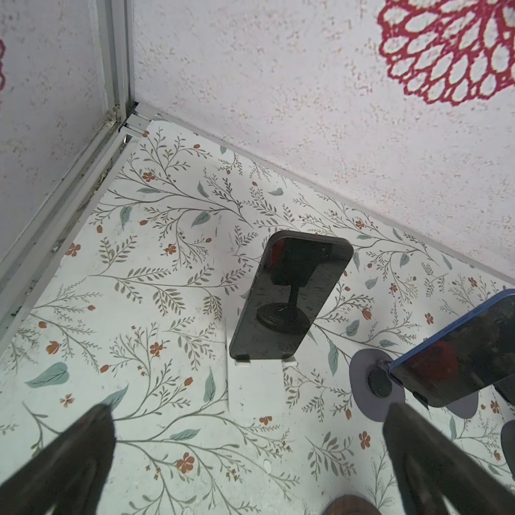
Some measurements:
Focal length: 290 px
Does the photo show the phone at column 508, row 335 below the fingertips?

No

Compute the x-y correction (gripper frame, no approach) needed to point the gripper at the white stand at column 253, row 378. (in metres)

Left: 0.005 m; down: 0.167 m

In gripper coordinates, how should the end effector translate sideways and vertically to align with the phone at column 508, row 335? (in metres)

Right: 0.222 m; down: 0.087 m

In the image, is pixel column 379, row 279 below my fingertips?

No

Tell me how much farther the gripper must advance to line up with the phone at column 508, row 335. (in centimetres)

13.5 cm

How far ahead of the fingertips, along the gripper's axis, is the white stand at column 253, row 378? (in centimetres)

16.2 cm

